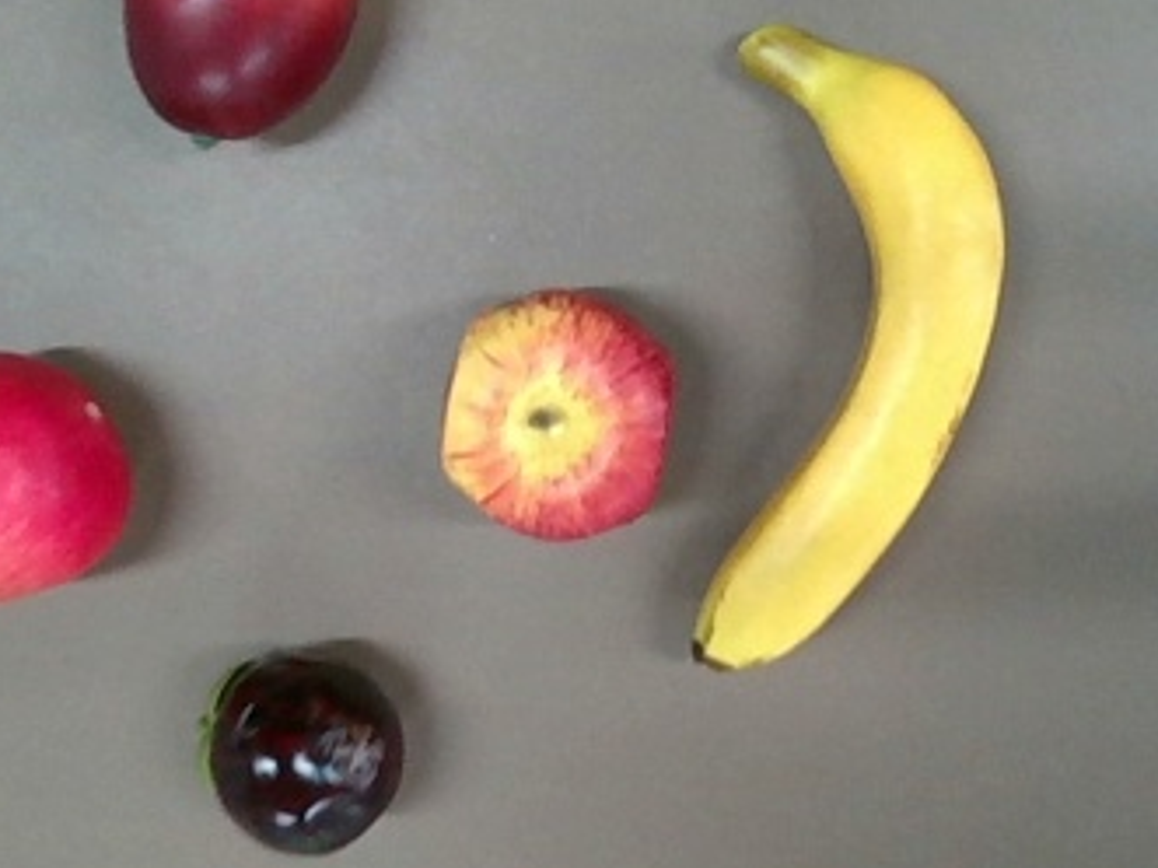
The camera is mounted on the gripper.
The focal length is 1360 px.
**Is the dark plum over 8.6 centimetres across?**
Nope.

**With respect to the yellow banana, is the dark plum on the right or the left as seen in the photo?**
Left.

**Which direction, right or left, would a robot push the apple to get it to the yellow banana?**
Right.

**Moving the dark plum toward the yellow banana: up or down, as seen in the picture?**
Up.

